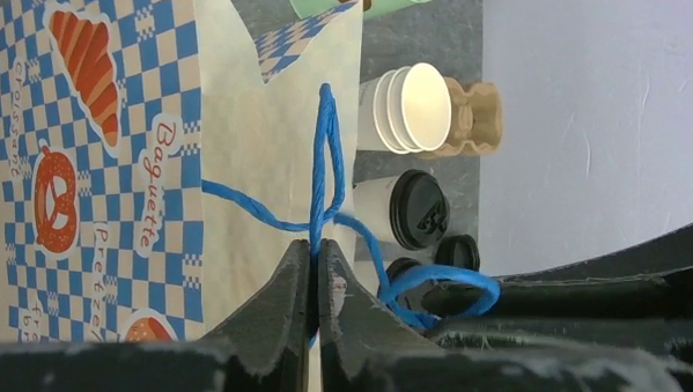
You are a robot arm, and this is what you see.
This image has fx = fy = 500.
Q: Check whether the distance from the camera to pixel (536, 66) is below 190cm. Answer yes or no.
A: yes
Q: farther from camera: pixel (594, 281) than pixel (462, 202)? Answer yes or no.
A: no
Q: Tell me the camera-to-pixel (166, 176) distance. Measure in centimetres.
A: Somewhere near 18.4cm.
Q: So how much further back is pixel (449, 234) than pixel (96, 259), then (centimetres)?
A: The gap is 59.8cm.
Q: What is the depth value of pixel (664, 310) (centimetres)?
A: Somewhere near 18.7cm.
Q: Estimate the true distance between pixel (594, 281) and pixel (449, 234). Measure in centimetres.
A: Close to 63.0cm.
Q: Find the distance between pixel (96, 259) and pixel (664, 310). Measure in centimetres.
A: Approximately 22.7cm.
